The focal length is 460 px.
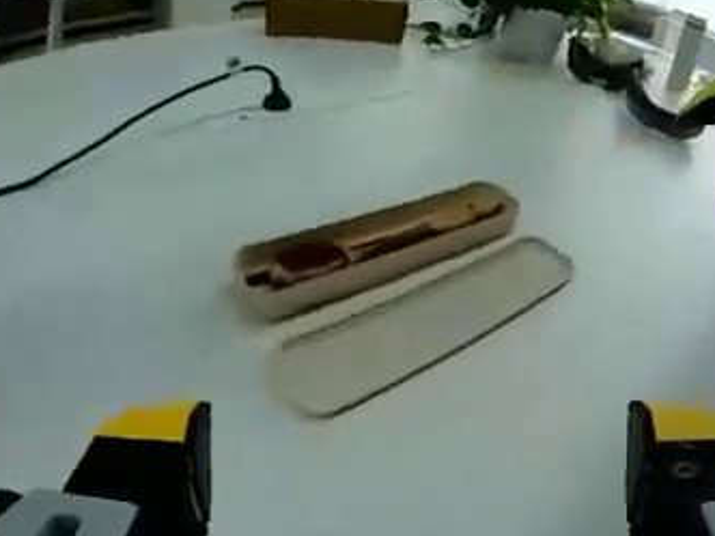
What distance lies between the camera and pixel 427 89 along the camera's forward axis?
25.98 inches

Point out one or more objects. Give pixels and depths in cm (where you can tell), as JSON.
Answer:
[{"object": "white table", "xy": [67, 302], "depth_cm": 28.0}, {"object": "tan cutlery case", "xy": [375, 246], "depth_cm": 33.2}, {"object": "black cable", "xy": [50, 168]}]

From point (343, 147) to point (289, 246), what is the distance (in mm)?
204

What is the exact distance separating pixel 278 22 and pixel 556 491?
959mm

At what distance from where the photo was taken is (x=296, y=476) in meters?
0.21

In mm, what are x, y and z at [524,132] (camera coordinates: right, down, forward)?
(220, -179, 558)

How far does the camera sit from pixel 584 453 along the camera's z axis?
0.22 meters

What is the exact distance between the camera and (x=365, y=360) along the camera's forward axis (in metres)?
0.27

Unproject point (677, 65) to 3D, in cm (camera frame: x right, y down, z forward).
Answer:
(84.1, -52.0, 90.2)

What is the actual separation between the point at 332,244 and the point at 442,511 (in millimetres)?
194

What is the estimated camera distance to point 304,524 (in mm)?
193

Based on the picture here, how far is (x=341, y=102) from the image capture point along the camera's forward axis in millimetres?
589

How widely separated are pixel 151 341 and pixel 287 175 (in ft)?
0.72

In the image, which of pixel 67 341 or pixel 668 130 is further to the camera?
pixel 668 130

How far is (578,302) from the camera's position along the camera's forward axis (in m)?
0.31

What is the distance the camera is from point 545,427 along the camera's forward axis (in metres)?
0.23

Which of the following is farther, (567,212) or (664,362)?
(567,212)

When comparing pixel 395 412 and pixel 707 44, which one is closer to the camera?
pixel 395 412
